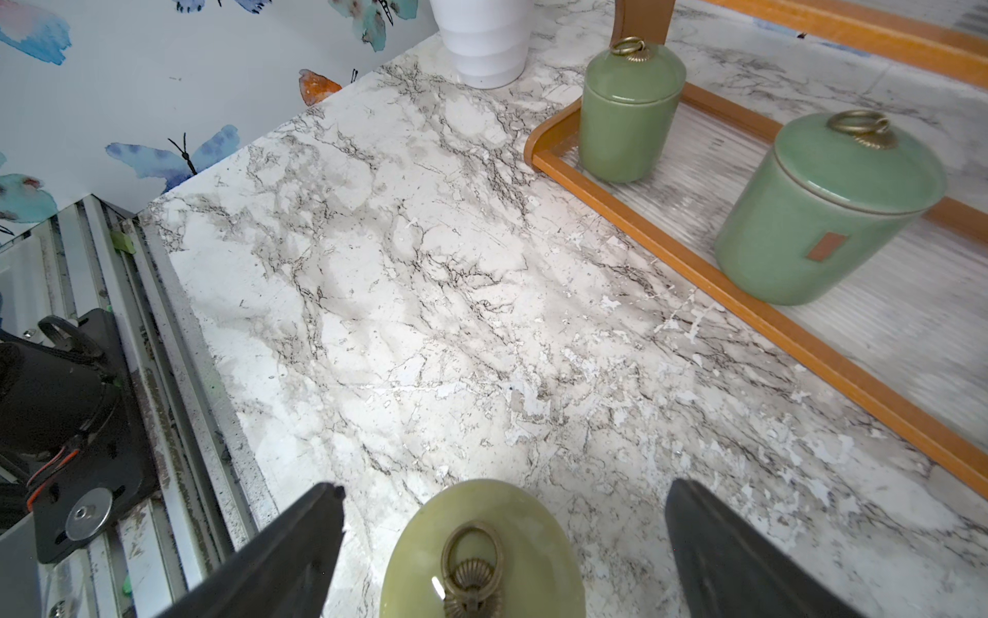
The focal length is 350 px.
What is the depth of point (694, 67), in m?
0.410
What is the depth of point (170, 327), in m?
0.340
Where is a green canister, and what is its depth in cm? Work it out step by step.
Location: (845, 181)
Edge pixels: (773, 145), (867, 259)
Span in pixels = √((867 − 773)² + (259 − 145)²) = 148 px
Actual span ≈ 8.1 cm
Depth = focal length × actual span ÷ span in pixels = 350 × 8.1 ÷ 148 = 19.2 cm
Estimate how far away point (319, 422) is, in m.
0.259
